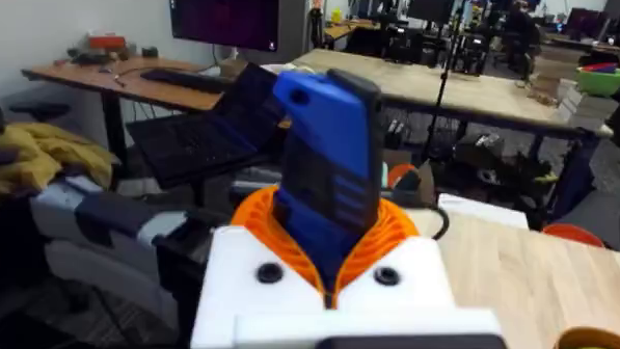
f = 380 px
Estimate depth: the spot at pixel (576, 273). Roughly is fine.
Roughly 71 cm
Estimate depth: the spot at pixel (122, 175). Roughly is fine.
Roughly 215 cm
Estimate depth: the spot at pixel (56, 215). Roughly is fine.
Roughly 41 cm
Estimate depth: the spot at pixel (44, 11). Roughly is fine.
Roughly 158 cm
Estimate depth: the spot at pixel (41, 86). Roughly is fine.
Roughly 164 cm
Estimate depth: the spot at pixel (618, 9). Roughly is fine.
Roughly 514 cm
